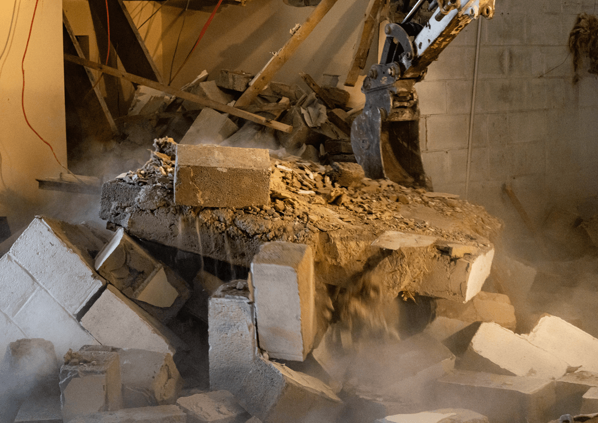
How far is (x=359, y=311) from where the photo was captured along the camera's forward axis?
318 centimetres

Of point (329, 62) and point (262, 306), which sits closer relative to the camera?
point (262, 306)

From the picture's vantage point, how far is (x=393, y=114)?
169 inches

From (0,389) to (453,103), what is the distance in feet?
18.0

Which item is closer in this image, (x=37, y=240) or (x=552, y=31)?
(x=37, y=240)

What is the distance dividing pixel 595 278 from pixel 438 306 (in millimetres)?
3071

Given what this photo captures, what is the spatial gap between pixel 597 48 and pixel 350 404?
22.4 ft

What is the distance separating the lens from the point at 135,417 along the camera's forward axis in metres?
2.27

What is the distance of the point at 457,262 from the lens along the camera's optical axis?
3.02m

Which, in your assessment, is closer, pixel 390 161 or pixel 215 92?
pixel 390 161

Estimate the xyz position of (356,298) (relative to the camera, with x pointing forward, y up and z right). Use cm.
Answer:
(318, -58, 39)

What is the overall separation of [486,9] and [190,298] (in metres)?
2.96

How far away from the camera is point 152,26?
7883mm

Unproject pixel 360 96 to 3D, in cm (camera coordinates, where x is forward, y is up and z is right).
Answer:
(682, 165, 87)

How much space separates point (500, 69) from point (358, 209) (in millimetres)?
3914

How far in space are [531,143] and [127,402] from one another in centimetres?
629

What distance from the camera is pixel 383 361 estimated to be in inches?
121

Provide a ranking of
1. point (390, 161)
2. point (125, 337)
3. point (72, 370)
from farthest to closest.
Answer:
point (390, 161) → point (125, 337) → point (72, 370)

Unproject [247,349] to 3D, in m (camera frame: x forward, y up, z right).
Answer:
(2.65, -0.77, -0.28)

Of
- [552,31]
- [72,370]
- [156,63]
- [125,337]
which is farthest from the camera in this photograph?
[156,63]

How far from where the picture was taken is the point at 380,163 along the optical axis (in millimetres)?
4516

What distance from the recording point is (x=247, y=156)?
333cm

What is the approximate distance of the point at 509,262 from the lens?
4.61m
